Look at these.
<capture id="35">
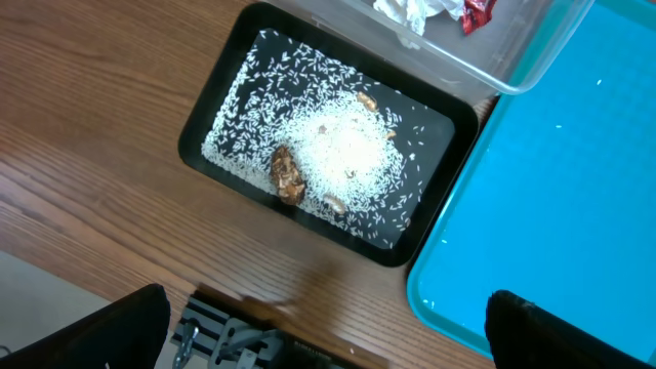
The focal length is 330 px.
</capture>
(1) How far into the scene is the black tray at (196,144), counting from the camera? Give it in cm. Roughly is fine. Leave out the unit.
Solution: 38
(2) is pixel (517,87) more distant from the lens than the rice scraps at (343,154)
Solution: no
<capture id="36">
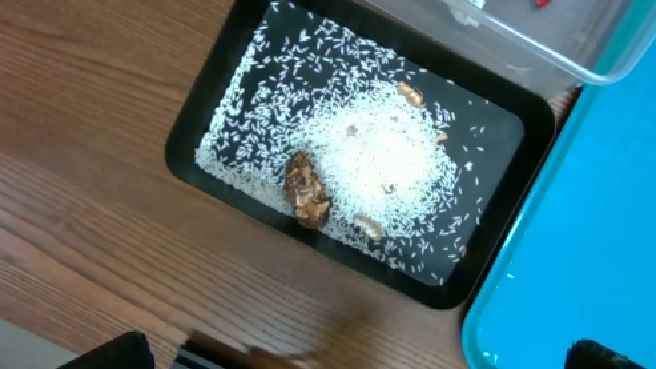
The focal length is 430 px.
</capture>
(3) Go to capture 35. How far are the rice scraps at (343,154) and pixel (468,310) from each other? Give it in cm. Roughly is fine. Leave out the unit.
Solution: 23
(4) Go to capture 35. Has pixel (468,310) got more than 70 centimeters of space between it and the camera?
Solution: no
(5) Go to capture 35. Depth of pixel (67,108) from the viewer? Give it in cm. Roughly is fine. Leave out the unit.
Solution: 39
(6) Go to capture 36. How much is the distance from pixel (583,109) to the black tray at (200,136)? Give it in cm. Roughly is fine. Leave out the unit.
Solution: 33
